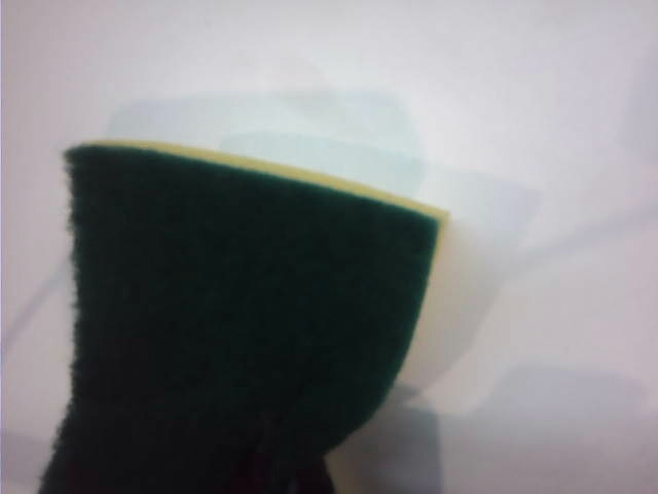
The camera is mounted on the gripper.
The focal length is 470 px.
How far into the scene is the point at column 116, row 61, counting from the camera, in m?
0.129 metres or so.
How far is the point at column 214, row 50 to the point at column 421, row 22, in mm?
It comes to 52 millimetres.
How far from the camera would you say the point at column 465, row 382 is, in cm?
About 9.9 centimetres from the camera.
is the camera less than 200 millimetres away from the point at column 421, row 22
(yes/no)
Yes
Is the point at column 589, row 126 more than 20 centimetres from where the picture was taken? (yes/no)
No
